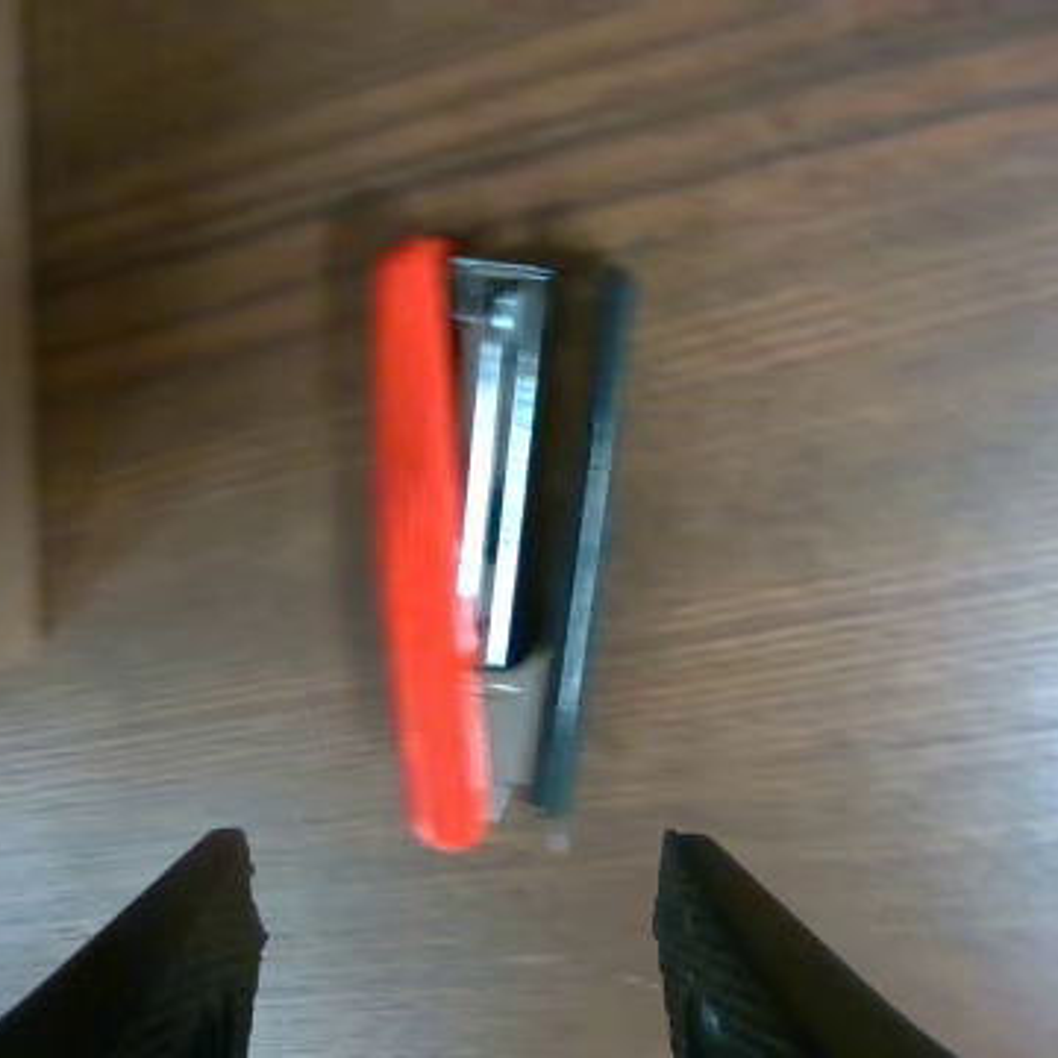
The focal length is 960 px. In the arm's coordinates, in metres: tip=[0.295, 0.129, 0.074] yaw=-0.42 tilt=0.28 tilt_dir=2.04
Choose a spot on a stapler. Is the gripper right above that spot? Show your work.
Stapler: at (501, 333)
Spot straight below the gripper: (560, 611)
Error right in the picture ≈ -0.010 m
Error up in the picture ≈ 0.048 m
Picture right, in the arm's axes = (cos(yaw), sin(yaw)) = (cos(-0.42), sin(-0.42)) = (0.913, -0.408)
Picture up, in the arm's axes = (-sin(yaw), cos(yaw)) = (0.408, 0.913)
Move = error right × picture right + error up × picture up = -0.010 × (0.913, -0.408) + 0.048 × (0.408, 0.913) = (0.010, 0.048) m
Target = tip + move = (0.295, 0.129) + (0.010, 0.048) = (0.305, 0.177) m
Distance to move = √(0.010² + 0.048²) = 0.049 m
Lined up (within 0.02 m)? 0.049 ≥ 0.02, so no
